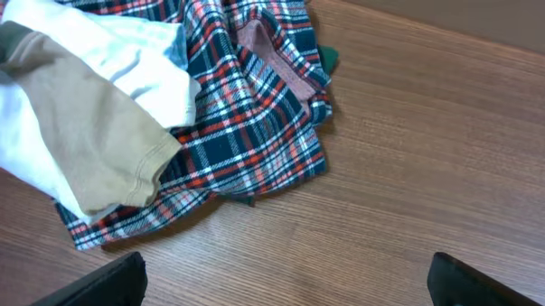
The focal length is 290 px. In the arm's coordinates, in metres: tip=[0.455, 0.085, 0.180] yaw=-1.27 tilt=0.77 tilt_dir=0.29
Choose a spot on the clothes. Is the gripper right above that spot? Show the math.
Clothes: pixel (81, 126)
Where the gripper would land: (287, 262)
Error right in the image ≈ -0.147 m
Error up in the image ≈ 0.091 m
Image right, in the arm's axes = (cos(yaw), sin(yaw)) = (cos(-1.27), sin(-1.27)) = (0.296, -0.955)
Image up, in the arm's axes = (-sin(yaw), cos(yaw)) = (0.955, 0.296)
Move = error right · image right + error up · image up = -0.147 · (0.296, -0.955) + 0.091 · (0.955, 0.296) = (0.043, 0.167) m
Goal = tip + move = (0.455, 0.085) + (0.043, 0.167) = (0.498, 0.252) m
Distance to move = √(0.043² + 0.167²) = 0.172 m
Lined up (within 0.02 m)? 0.172 ≥ 0.02, so no
